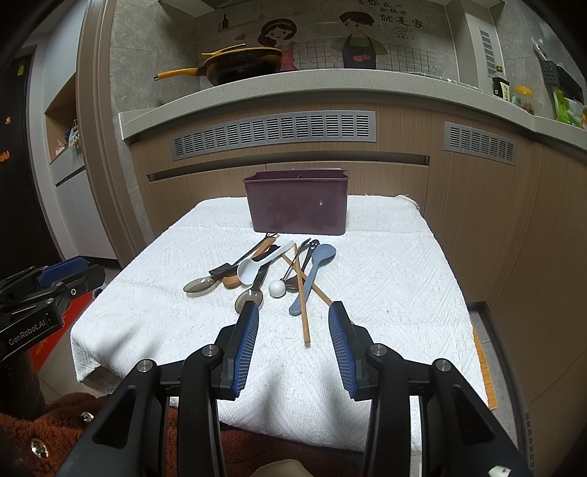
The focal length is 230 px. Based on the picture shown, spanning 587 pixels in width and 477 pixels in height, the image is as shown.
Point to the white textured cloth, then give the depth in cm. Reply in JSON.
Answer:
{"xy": [385, 286], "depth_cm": 28.0}

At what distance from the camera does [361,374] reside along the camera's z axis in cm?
6.7

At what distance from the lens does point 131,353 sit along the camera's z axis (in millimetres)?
206

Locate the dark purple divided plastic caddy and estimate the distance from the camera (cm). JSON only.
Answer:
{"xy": [296, 204], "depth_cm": 38.9}

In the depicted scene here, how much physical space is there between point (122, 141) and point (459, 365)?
99.2 cm

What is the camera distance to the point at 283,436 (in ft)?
0.470

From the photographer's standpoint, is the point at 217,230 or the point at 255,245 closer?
the point at 255,245

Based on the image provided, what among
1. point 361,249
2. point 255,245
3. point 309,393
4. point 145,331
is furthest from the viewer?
point 255,245

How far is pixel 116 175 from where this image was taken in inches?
22.01

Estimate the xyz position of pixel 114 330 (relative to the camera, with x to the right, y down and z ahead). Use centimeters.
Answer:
(-25.5, 11.7, 23.4)

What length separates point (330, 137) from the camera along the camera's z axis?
51.0 cm

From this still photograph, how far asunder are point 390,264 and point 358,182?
1.026 feet

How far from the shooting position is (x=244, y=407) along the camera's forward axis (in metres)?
0.163

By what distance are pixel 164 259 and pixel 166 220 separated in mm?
430

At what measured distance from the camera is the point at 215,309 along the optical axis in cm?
27.2

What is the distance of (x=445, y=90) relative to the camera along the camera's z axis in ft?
1.155

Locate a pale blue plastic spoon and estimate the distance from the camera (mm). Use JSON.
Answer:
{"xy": [311, 273], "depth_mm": 306}

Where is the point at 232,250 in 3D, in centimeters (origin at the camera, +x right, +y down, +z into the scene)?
(-10.6, 0.3, 39.4)

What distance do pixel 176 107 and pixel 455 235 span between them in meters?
0.917

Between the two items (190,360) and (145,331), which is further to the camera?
(145,331)
